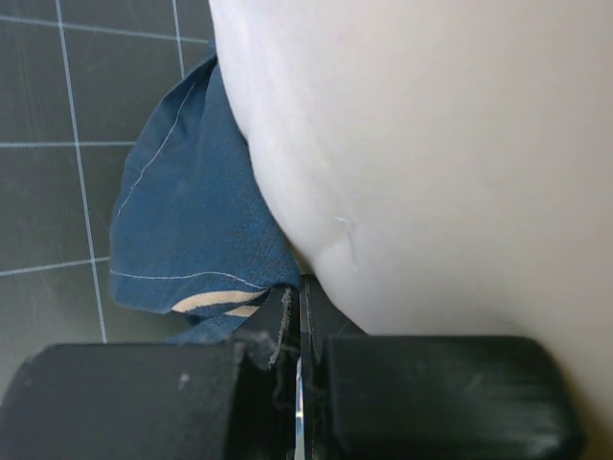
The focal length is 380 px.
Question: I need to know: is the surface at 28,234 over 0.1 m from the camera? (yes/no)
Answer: yes

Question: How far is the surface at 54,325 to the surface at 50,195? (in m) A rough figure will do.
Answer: 0.12 m

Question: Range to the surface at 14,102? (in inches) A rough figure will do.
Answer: 13 in

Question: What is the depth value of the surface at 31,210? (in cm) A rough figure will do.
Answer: 33 cm

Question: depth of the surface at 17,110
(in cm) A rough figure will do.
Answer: 32 cm

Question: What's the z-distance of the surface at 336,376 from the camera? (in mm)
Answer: 33 mm

